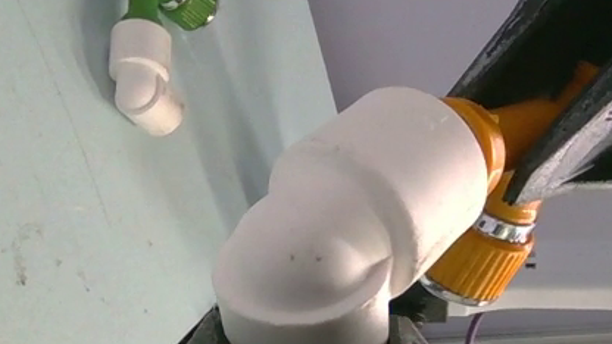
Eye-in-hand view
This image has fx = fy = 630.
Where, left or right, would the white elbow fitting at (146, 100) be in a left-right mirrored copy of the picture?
Right.
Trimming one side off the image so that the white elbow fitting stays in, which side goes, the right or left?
Right.
